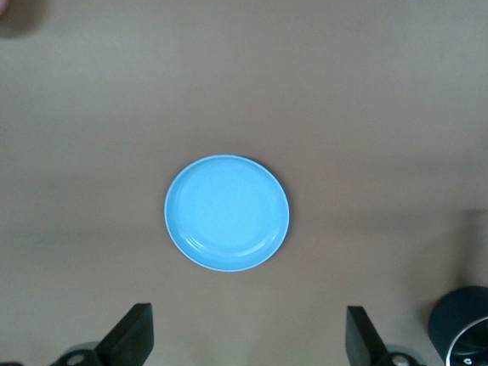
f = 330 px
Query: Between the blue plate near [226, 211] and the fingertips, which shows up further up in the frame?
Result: the blue plate near [226, 211]
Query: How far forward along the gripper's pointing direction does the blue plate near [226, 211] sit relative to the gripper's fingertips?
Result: around 14.8 in
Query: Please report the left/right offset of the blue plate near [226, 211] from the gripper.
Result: left 2.5 in
